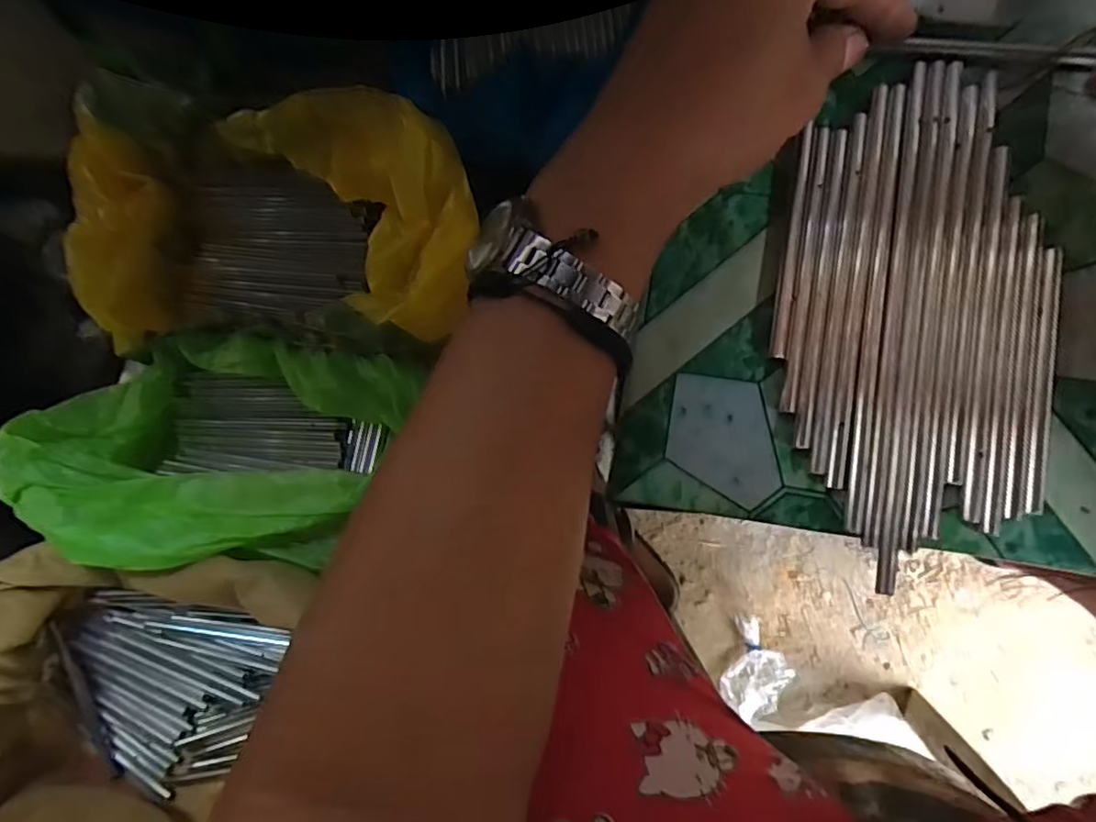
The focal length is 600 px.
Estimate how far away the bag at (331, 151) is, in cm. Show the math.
Endpoints: (70, 225), (479, 228)
Physical size ≈ 28.0 cm
Size in pixels = √((479 − 70)² + (228 − 225)²) = 409 px
Depth = focal length × physical size ÷ size in pixels = 600 × 28.0 ÷ 409 = 41.1 cm
